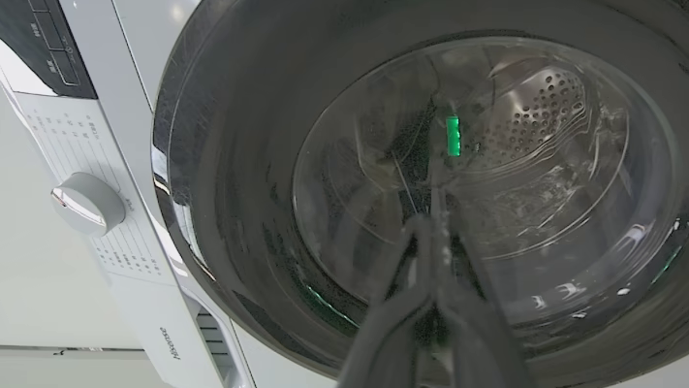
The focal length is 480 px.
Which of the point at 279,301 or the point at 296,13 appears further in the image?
the point at 279,301

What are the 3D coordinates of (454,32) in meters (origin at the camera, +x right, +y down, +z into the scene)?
(0.064, -0.095, 0.277)

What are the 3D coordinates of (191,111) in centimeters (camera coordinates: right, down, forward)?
(-9.4, -5.2, 32.0)

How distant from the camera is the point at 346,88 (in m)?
0.319

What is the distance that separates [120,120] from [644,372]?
1.707ft

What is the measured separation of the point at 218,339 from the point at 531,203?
13.73 inches

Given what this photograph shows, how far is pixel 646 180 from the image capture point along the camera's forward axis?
1.134 feet

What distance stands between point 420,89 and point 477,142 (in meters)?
0.074

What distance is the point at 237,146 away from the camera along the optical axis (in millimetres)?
338

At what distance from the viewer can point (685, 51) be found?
256 millimetres

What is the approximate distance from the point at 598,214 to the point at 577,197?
0.025m

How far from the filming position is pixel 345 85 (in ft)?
1.020

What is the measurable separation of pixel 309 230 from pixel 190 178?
108 mm

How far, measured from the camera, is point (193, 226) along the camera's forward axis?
384mm

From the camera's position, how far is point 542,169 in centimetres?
40.8

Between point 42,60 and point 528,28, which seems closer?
point 528,28

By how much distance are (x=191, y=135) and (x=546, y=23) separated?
0.763ft

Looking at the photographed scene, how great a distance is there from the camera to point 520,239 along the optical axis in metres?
0.448

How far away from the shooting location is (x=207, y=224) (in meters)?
0.382

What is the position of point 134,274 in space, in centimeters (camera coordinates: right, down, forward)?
(-20.0, 7.7, 49.7)
